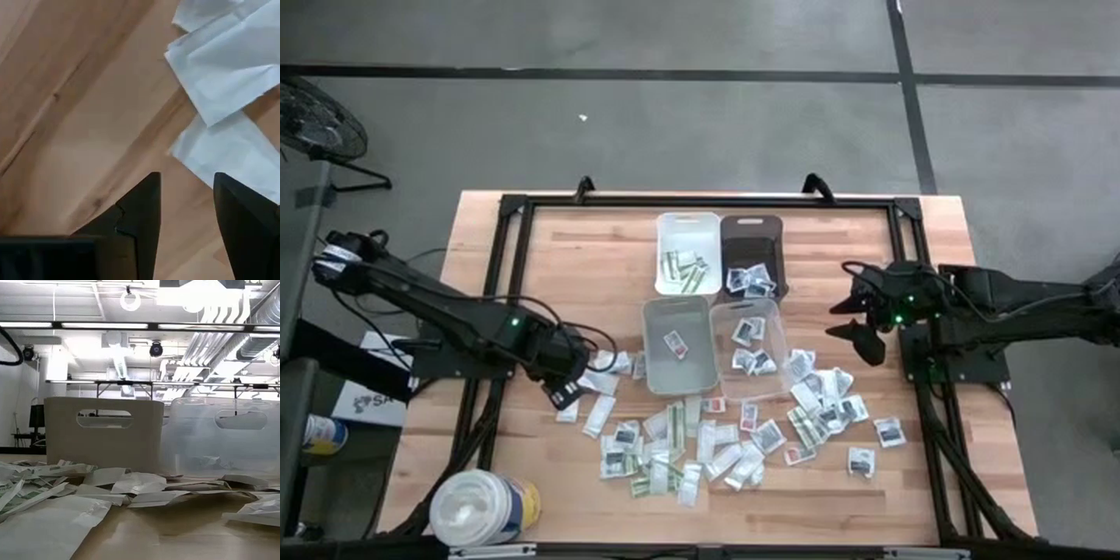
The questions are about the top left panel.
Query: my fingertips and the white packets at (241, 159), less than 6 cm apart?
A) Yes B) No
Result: A) Yes
